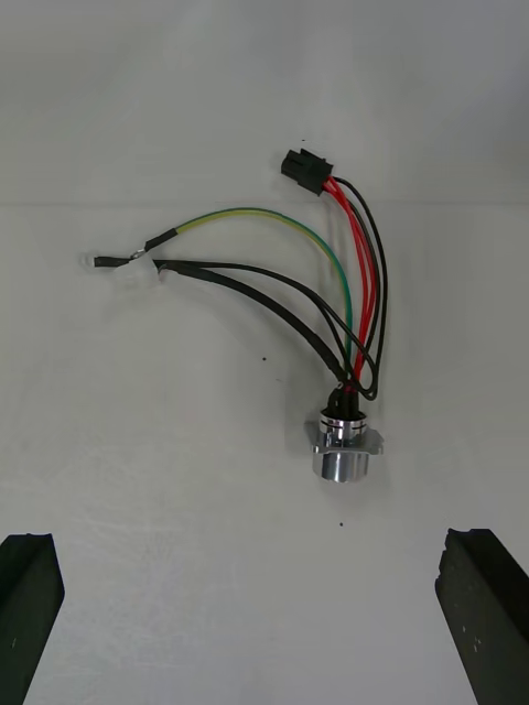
From the viewpoint of this photo, the small black plug is 223 millimetres away.
Measured across, the small black plug comes to 16 millimetres.
Judging from the image, the small black plug is about 25 millimetres long.
Along the camera's viewing axis, the round metal socket is 194 millimetres out.
